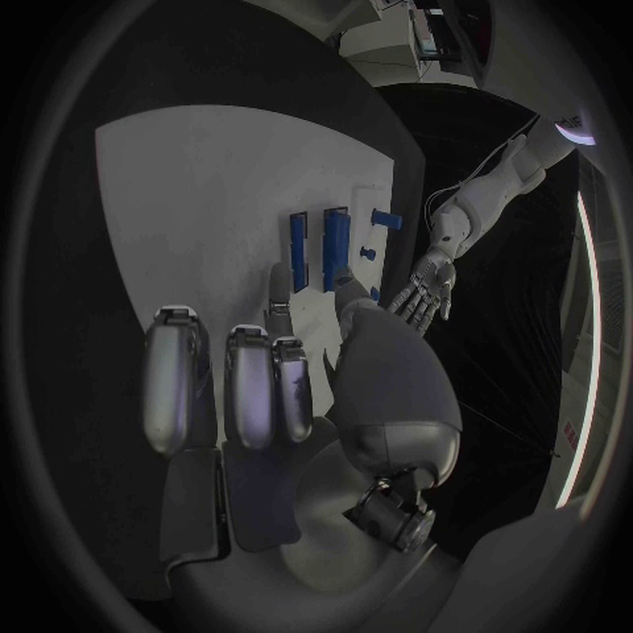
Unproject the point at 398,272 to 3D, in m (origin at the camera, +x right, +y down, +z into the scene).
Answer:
(0.258, -0.104, 0.487)

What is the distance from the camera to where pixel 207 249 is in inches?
3.96

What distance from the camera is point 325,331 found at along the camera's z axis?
0.793 ft

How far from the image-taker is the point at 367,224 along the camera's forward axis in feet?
0.806

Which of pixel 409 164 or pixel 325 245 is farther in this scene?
pixel 409 164

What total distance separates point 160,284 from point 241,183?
0.246ft

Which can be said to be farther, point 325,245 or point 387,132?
point 387,132

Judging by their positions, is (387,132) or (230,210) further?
(387,132)

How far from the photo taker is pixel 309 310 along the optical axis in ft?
0.671

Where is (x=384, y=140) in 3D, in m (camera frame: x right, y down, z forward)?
(0.124, -0.242, 0.234)

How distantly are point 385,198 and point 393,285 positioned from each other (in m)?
0.240

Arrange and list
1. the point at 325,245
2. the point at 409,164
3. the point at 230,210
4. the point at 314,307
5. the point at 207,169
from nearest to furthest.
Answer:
the point at 207,169, the point at 230,210, the point at 325,245, the point at 314,307, the point at 409,164

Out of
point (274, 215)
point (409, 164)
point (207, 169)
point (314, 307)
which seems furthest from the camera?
point (409, 164)

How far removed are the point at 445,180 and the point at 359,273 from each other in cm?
119.5

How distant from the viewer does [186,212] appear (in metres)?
0.083

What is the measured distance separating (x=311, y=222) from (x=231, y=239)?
0.236ft

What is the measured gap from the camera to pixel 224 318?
0.124 metres

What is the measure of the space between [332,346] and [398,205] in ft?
1.008

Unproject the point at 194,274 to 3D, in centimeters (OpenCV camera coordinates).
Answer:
(-7.6, -2.1, 9.8)

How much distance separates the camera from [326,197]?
0.171 m

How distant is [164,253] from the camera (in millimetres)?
79

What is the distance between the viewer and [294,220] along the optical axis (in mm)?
133

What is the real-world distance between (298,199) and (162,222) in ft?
0.361
